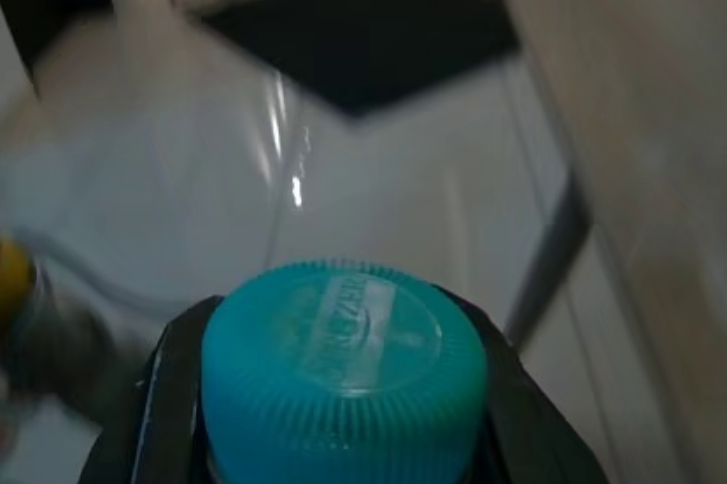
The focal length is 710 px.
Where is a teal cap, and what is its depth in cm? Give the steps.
Position in the image: (345, 370)
Edge pixels: (202, 401), (482, 401)
Apparent size = 482 − 202 = 280 px
Physical size ≈ 2.6 cm
Distance = focal length × physical size / apparent size = 710 × 2.6 / 280 = 6.6 cm
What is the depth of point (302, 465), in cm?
6.1
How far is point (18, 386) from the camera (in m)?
0.310
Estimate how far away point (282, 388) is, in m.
0.063
